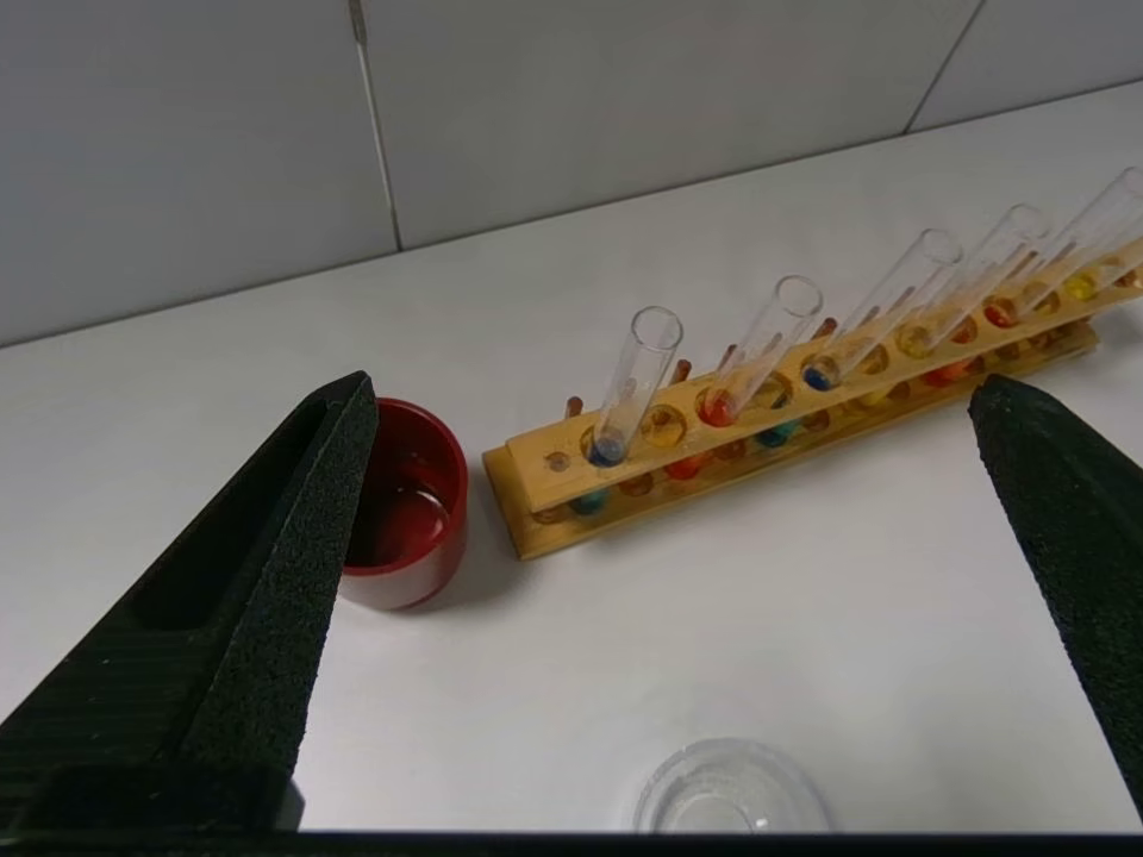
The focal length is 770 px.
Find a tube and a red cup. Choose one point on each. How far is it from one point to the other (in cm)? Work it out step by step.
Tube: pixel (923, 269), depth ≈ 30.5 cm
Red cup: pixel (410, 563), depth ≈ 32.1 cm
Gap across the image ≈ 24.0 cm
Depth gap = 32.1 - 30.5 = 1.6 cm
Distance = sqrt(gap across the image^2 + depth gap^2) = sqrt(24.0^2 + 1.6^2) = 24.1 cm
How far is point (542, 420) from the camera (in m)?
0.458
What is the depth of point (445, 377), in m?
0.464
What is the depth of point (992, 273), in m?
0.367
